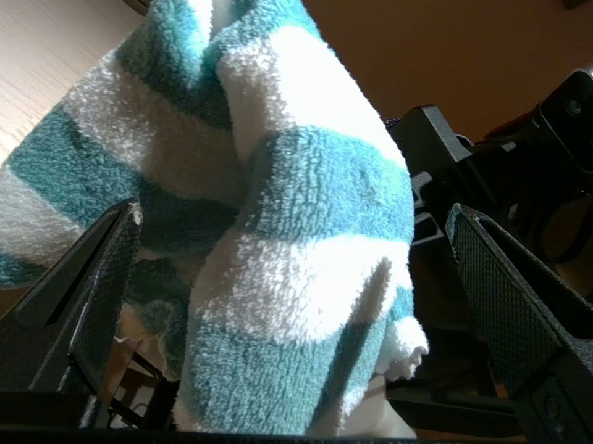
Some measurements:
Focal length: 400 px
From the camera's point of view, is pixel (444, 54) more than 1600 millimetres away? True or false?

False.

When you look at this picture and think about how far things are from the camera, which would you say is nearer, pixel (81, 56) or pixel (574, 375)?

pixel (574, 375)

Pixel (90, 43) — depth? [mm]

483

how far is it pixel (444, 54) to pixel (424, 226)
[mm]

576

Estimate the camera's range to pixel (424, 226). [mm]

242

